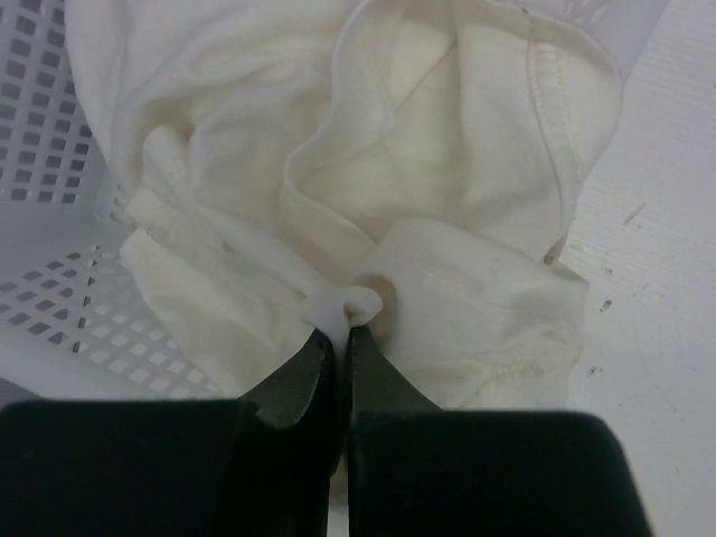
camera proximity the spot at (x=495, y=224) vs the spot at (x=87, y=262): spot at (x=495, y=224)
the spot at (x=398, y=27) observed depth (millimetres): 155
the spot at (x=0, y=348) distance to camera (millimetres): 187
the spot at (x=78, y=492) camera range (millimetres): 30
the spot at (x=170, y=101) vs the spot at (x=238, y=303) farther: spot at (x=238, y=303)
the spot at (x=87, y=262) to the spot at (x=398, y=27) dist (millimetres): 212
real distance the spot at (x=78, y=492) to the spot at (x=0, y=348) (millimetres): 209
